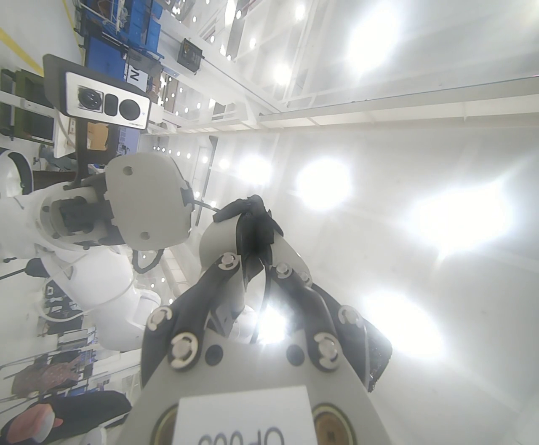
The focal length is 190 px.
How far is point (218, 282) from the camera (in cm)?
8.5
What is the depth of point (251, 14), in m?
5.072
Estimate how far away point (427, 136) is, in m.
3.208
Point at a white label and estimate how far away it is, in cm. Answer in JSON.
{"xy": [216, 416], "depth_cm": 4.9}
